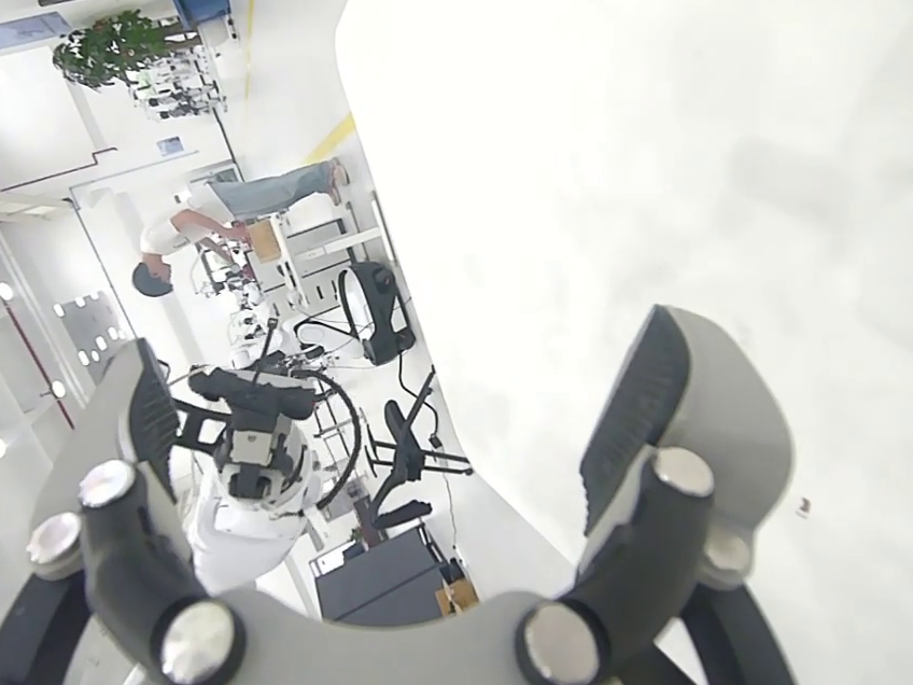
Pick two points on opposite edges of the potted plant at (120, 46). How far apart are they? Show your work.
Physical size ≈ 113.6 cm
Opposite edges: (61, 74), (163, 27)
Size in pixels = √((163 − 61)² + (74 − 27)²) = 112 px
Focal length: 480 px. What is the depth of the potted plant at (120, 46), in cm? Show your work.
Distance from the camera = focal length × physical size ÷ size in pixels = 480 × 113.6 ÷ 112 = 486.9 cm
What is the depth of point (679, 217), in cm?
21.4
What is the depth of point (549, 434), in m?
0.407
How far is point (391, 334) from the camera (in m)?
3.125
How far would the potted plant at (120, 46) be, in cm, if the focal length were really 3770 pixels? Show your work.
Distance from the camera = focal length × physical size ÷ size in pixels = 3770 × 113.6 ÷ 112 = 3823.9 cm
